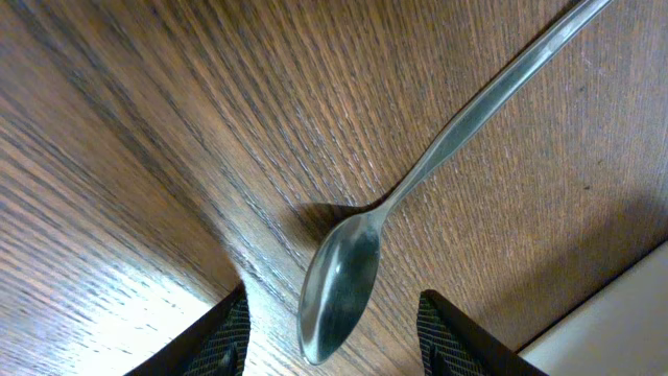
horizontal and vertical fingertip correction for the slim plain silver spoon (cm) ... 0.2 to the right and 0.7 up
